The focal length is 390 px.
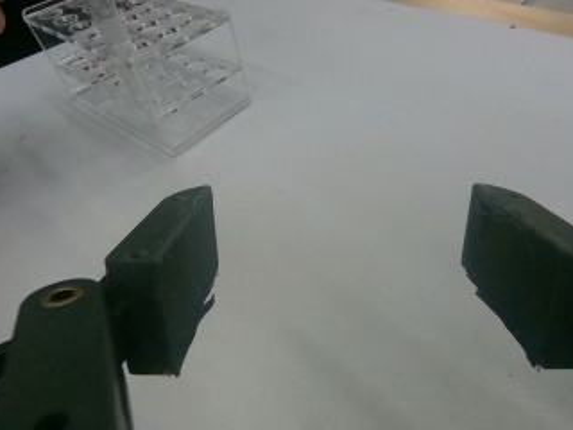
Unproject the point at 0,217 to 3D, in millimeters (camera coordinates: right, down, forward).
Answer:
(-189, 2, 270)

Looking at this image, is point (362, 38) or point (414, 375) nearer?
point (414, 375)

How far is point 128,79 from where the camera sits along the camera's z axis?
0.258 metres

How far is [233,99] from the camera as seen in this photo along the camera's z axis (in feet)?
1.053

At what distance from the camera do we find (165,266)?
0.238 ft

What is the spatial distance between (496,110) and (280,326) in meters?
0.219

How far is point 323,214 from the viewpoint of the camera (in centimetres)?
23.1

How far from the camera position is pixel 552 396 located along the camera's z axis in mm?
149

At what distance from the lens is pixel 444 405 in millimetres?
154

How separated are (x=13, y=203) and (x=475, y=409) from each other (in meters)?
0.305

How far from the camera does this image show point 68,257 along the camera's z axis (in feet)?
0.782

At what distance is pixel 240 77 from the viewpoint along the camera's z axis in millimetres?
346

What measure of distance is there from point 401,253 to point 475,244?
0.113 metres

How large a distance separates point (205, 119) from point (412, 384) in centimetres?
23.8

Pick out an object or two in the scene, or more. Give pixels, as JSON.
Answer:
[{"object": "clear rack", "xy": [149, 74]}]

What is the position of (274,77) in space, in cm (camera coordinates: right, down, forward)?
(-1.0, -12.0, 34.2)

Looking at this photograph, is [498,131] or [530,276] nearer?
[530,276]

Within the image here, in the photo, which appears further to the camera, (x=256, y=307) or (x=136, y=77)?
(x=136, y=77)
